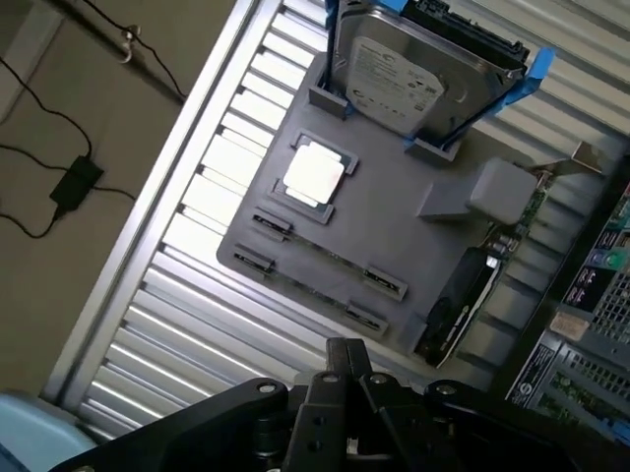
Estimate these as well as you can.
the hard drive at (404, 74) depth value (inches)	9.1
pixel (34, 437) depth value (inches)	12.3
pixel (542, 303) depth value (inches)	12.9
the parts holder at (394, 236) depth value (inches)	13.3
